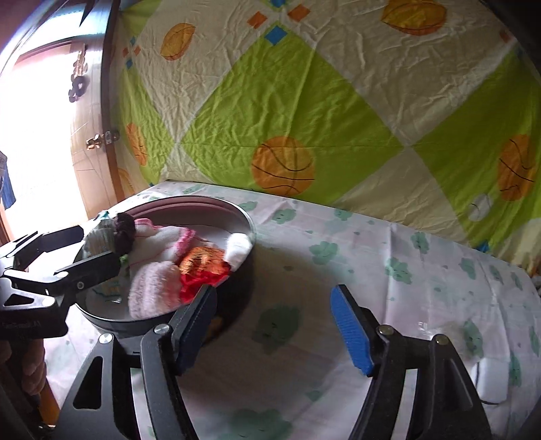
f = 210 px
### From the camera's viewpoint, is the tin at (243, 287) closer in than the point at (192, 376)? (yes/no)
No.

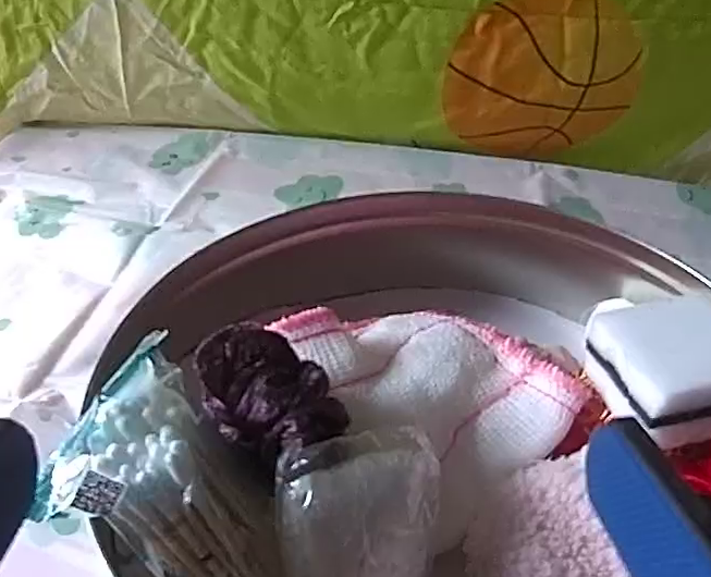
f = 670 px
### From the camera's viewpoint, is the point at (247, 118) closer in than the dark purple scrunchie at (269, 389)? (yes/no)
No.

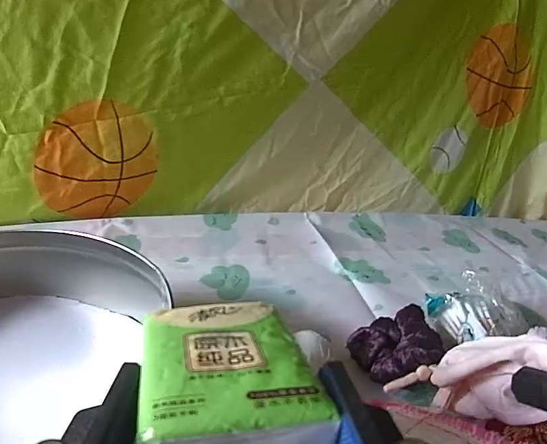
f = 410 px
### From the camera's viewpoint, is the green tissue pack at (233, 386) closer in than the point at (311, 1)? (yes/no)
Yes.

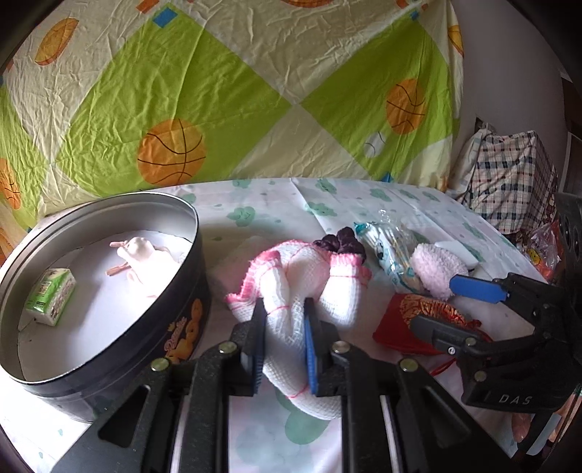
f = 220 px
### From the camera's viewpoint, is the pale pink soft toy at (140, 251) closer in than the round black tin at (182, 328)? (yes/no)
No.

